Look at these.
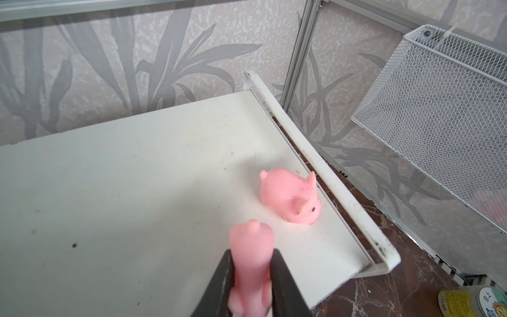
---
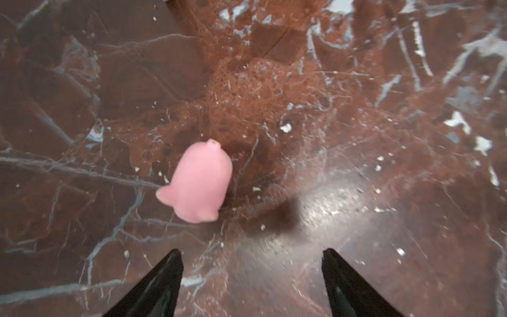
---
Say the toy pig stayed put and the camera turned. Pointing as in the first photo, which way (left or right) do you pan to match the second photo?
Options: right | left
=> right
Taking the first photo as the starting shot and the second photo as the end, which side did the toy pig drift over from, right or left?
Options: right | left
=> right
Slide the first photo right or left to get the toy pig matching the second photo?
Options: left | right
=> left
